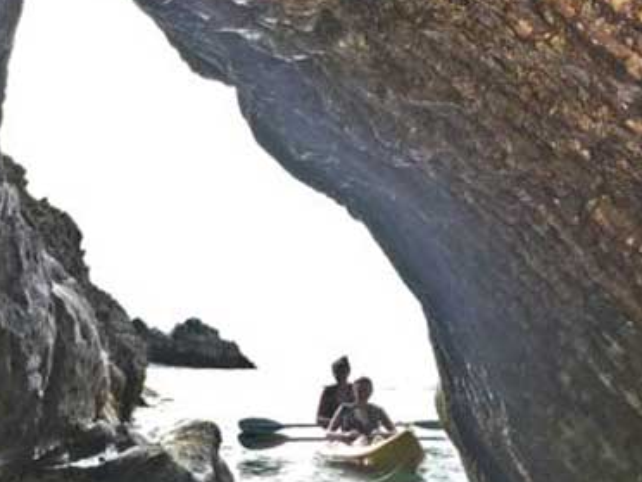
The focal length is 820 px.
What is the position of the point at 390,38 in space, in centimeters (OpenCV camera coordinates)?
(38, -107, 436)

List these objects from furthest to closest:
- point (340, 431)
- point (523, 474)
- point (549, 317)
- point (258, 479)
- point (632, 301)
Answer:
point (340, 431), point (258, 479), point (523, 474), point (549, 317), point (632, 301)

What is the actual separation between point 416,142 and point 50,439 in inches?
129

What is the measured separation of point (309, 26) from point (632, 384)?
301 cm

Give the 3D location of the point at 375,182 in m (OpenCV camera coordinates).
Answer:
(0.43, -0.46, 6.41)

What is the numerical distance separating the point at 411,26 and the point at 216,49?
7.09ft

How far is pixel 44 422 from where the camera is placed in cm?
585

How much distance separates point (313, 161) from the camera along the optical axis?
6.81m

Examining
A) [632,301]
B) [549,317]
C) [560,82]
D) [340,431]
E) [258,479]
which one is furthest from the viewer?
[340,431]

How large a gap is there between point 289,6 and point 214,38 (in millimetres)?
1359

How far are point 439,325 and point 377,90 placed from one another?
3.32 meters

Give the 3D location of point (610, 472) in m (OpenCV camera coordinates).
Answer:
(2.03, 1.62, 5.60)

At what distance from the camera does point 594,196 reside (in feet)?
14.5

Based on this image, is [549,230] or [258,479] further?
[258,479]

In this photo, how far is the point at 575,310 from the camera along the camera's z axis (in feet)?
17.3

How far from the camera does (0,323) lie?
17.6 ft

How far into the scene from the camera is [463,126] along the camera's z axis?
4.71 meters

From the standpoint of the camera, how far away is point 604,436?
5.58m

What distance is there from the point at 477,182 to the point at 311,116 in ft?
4.78

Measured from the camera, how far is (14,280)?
5811mm

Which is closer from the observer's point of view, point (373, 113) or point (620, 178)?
point (620, 178)

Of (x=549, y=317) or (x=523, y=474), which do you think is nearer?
(x=549, y=317)

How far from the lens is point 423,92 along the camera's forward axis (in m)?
4.60
